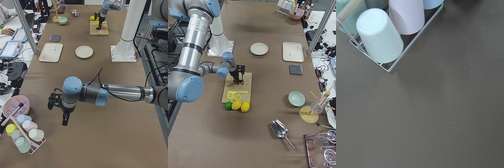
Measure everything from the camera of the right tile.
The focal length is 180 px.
Estimate how far from the lens the surface at (411, 124) is.
Answer:
0.417m
Does the camera see the surface at (347, 24) at a greater distance than the surface at (479, 50)? True or false?
Answer:
False
depth of the surface at (464, 31)
Answer:
0.456m
From this vantage point, how far off is the surface at (371, 7)?
Answer:
0.388m
How far away does the surface at (382, 129) sit from the point where this was shot?
Answer:
0.418m
